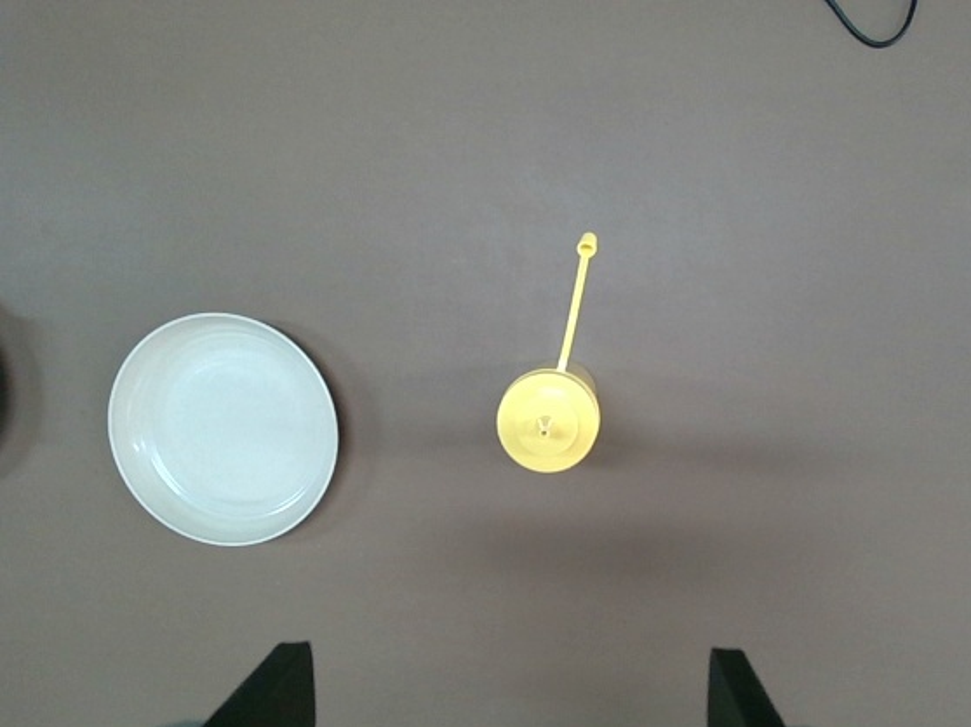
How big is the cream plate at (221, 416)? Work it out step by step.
Physical size ≈ 19.6 cm
Opposite edges: (111, 392), (332, 465)
Apparent size = sqrt((332 - 111)^2 + (465 - 392)^2) = 233 px
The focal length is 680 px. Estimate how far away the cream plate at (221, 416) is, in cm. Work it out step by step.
Depth = focal length * physical size / apparent size = 680 * 19.6 / 233 = 57.2 cm
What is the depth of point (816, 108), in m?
0.529
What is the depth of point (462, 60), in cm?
53.6
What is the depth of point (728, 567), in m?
0.582
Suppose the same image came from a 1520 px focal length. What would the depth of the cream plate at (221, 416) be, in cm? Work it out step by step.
Depth = focal length * physical size / apparent size = 1520 * 19.6 / 233 = 127.9 cm
